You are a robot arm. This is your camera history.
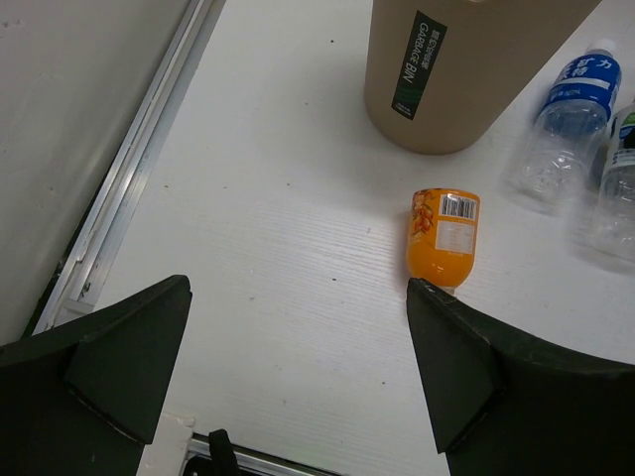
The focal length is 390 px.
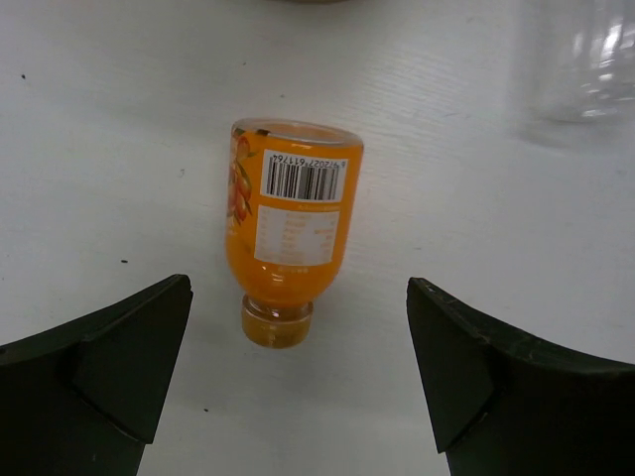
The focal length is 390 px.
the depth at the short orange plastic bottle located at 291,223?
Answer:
approx. 6.6 inches
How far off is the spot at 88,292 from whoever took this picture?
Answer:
approx. 9.4 inches
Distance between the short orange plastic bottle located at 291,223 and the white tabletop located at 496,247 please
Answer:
approx. 5.7 inches
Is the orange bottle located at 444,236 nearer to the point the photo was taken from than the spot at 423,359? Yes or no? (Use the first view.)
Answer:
no
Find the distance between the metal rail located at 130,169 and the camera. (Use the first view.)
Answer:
approx. 18.3 inches
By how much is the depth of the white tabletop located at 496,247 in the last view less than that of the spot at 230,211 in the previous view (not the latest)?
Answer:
7.3 inches
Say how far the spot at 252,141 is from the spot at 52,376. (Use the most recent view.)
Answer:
approx. 4.4 inches
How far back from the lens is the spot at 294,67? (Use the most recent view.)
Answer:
approx. 8.6 inches
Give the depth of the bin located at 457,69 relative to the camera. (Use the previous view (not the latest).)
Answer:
approx. 12.2 inches
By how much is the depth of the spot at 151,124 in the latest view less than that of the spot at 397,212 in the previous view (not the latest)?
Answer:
8.0 inches
